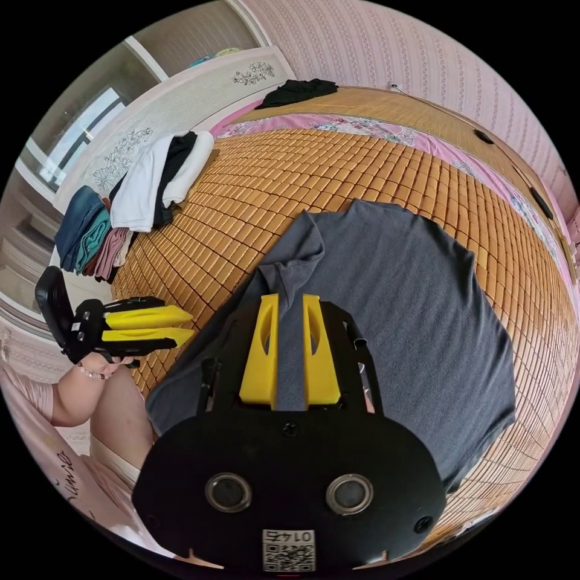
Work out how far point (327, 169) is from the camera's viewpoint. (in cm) Maybe 28.7 cm.
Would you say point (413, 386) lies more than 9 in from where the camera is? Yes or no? No
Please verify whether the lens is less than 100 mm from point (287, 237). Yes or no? No
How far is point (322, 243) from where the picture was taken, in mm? 234 mm or so.
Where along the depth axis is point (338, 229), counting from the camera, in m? Point (338, 229) sits about 0.232 m away.
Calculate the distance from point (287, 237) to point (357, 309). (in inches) I get 5.9 in.
